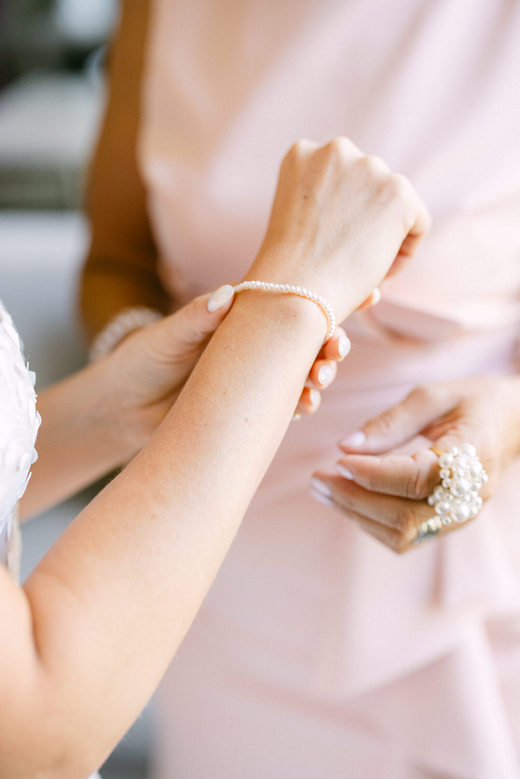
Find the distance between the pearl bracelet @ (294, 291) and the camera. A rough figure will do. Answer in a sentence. It's roughly 55 cm from the lens.
